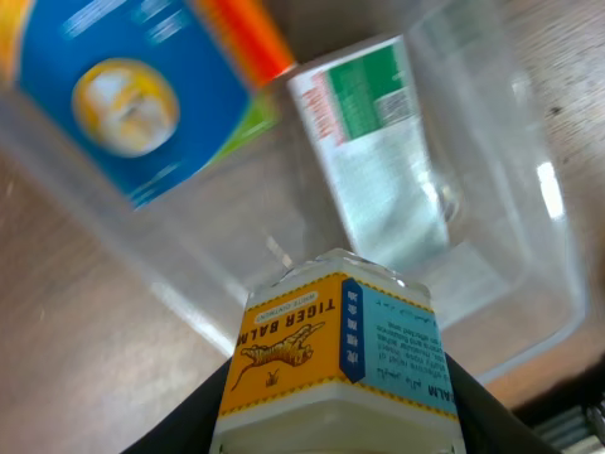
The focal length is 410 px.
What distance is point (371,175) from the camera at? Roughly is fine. About 205 millimetres.
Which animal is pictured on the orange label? A leaping tiger
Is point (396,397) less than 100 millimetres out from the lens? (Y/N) Y.
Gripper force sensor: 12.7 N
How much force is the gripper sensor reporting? The gripper force sensor reads 12.7 N.
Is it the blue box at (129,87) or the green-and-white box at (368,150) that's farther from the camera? The green-and-white box.
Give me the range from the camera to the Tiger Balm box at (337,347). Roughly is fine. About 62 millimetres.
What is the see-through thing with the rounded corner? It is a clear plastic bin.
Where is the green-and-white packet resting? It is inside the clear plastic container.
